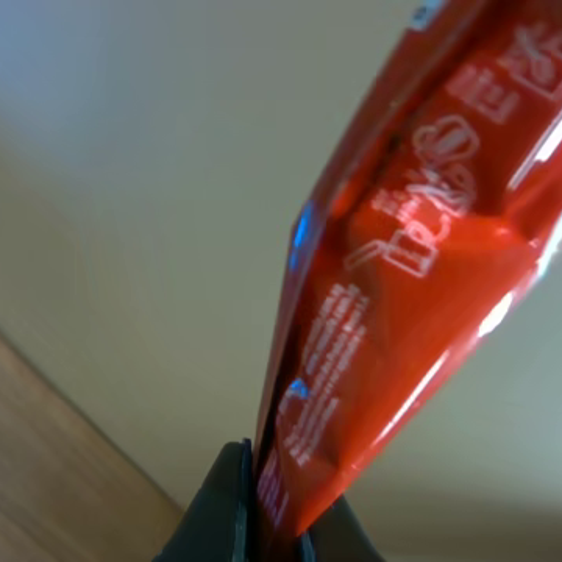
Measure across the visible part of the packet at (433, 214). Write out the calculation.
Physical size ≈ 2.8 cm
Edge pixels: (345, 137), (525, 294)
Size in pixels = √((525 - 345)² + (294 - 137)²) = 239 px
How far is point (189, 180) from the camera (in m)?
0.285
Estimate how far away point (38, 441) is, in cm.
47.3
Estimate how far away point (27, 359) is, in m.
0.462
